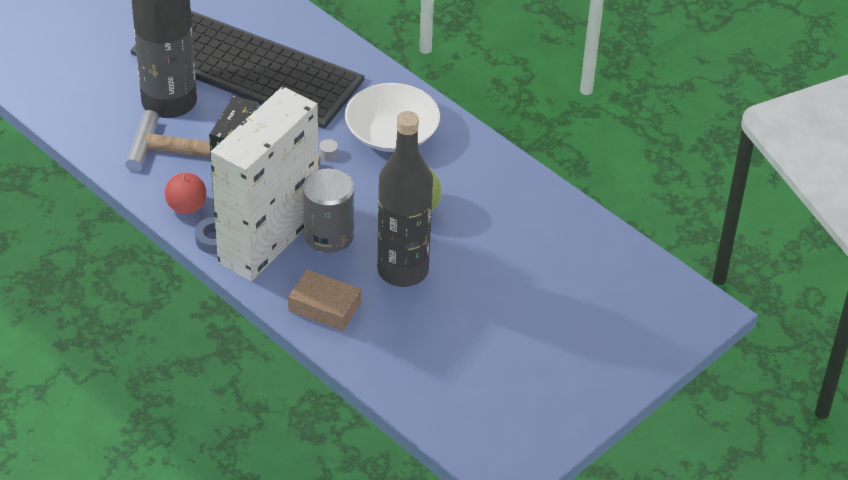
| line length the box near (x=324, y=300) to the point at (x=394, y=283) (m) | 0.12 |
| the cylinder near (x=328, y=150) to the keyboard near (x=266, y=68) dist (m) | 0.22 |
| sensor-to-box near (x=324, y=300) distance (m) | 2.91 |
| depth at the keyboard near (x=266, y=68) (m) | 3.27 |
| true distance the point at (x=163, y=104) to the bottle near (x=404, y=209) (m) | 0.53 |
